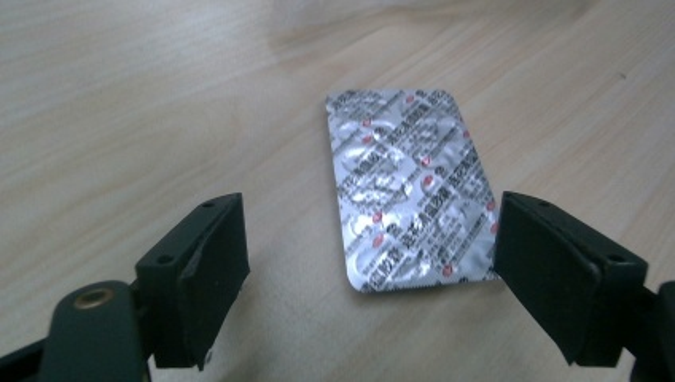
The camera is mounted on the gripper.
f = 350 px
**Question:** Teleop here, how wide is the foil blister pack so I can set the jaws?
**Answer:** 56 millimetres

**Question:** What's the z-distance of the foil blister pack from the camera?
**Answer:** 123 millimetres

